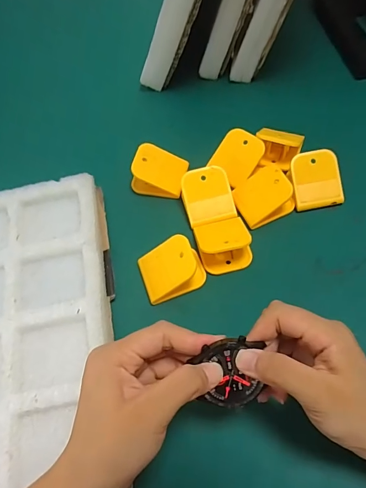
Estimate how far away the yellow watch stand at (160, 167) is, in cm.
39.3
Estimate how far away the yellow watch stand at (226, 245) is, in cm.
34.6
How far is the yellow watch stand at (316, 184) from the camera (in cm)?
37.0
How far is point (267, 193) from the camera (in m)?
0.35
